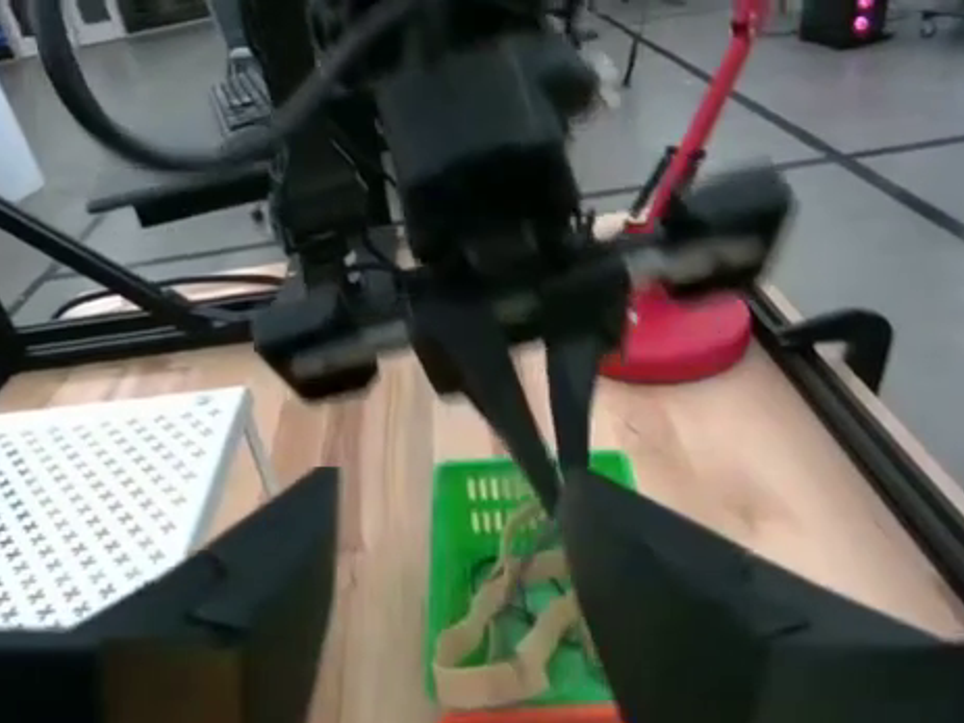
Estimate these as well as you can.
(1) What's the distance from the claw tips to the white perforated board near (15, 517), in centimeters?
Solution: 28.8 cm
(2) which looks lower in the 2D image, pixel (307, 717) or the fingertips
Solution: Pixel (307, 717)
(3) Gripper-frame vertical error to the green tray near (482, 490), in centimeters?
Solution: Down 15.5 cm
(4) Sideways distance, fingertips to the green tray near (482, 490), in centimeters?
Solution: Right 4.7 cm
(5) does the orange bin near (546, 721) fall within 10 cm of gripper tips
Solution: No
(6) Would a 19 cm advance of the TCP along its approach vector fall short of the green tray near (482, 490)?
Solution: Yes
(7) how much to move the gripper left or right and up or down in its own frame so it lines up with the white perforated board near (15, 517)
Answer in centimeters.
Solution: Left 18.9 cm; down 11.9 cm
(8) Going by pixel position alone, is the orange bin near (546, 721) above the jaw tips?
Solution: No
